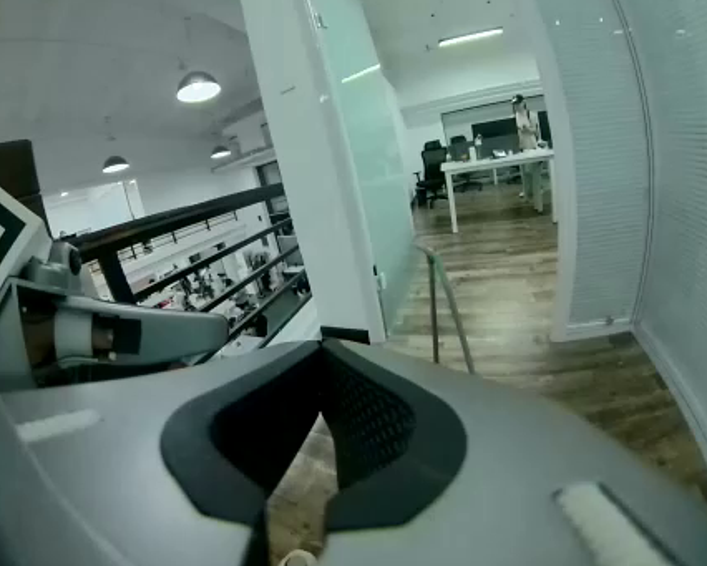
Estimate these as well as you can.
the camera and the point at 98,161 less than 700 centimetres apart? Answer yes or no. yes
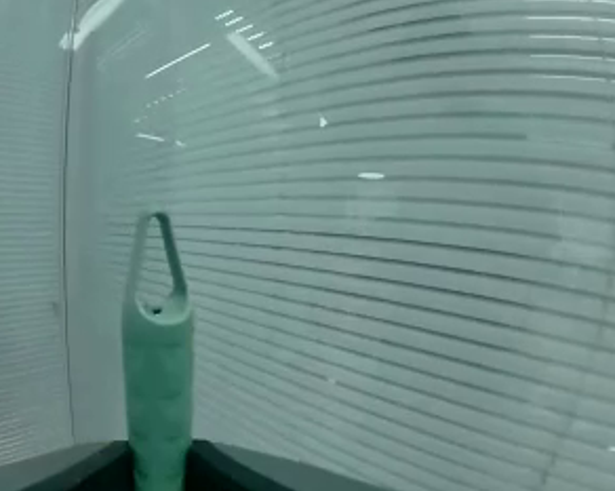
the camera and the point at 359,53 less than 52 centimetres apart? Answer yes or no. yes
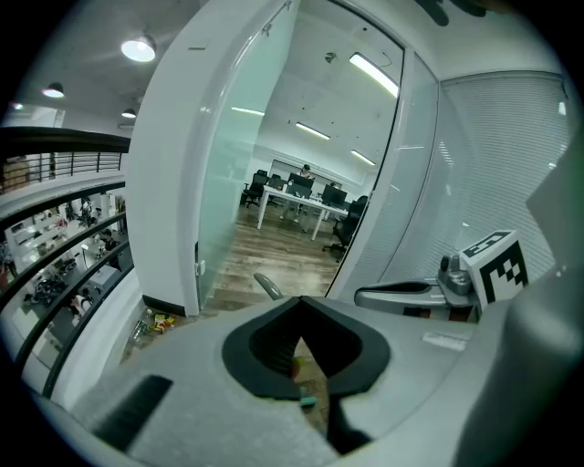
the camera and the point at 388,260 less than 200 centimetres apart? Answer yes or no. yes
